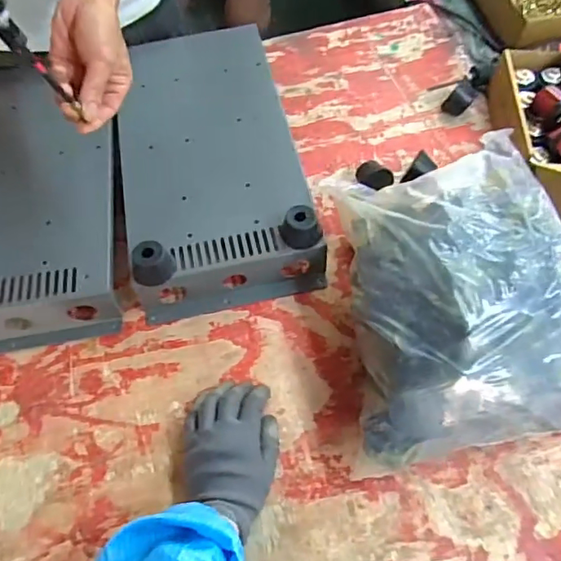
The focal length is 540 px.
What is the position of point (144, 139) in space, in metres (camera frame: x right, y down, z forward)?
(-0.188, -0.195, 0.743)

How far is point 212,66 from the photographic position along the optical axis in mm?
821

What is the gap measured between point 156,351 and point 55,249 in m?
0.17

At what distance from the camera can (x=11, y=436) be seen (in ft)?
2.03

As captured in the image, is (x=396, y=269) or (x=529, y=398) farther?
(x=396, y=269)

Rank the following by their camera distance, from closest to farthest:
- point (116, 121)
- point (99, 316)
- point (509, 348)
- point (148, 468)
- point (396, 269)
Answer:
1. point (509, 348)
2. point (396, 269)
3. point (148, 468)
4. point (99, 316)
5. point (116, 121)

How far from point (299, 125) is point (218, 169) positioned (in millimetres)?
163

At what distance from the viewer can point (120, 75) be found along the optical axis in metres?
0.59

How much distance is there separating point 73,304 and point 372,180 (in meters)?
0.41

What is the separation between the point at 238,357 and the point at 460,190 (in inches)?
12.33

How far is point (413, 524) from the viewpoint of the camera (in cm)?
56.3

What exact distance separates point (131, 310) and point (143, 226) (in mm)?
105

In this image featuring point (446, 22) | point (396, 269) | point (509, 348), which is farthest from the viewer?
point (446, 22)

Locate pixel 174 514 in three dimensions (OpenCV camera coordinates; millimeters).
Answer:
(-91, 202, 474)

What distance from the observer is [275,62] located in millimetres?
842

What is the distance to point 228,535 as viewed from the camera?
462 mm

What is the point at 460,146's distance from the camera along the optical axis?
0.76 meters

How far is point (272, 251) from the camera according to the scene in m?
0.64

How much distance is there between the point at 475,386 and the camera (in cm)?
48.6

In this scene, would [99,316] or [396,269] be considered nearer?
[396,269]

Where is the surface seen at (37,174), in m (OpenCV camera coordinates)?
(-0.328, -0.144, 0.728)

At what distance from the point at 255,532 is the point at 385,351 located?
0.24m

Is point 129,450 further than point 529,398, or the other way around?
point 129,450
